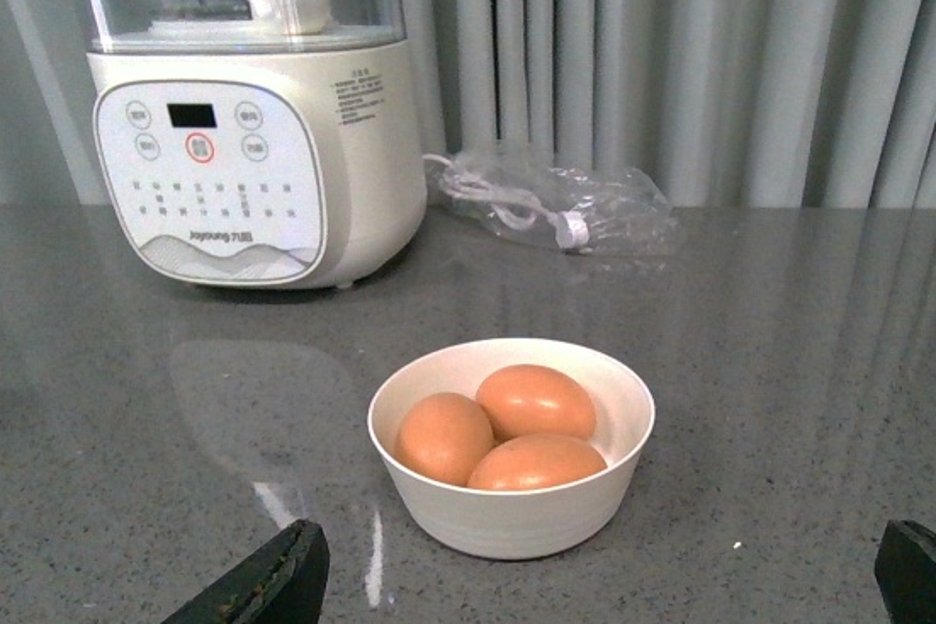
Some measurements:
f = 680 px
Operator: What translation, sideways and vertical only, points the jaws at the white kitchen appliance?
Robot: Lining the jaws up with the white kitchen appliance requires a translation of 17.6 cm to the left and 0.7 cm up.
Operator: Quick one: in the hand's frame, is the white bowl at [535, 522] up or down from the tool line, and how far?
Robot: For the arm to point straight at the white bowl at [535, 522], its up/down shift in the end effector's frame is 9.3 cm down.
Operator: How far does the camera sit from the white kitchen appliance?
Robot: The white kitchen appliance sits 40.1 cm from the camera.
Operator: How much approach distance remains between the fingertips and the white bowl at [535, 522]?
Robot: The white bowl lies ahead of the gripper tips, along the gripper axis, by 11.0 cm.
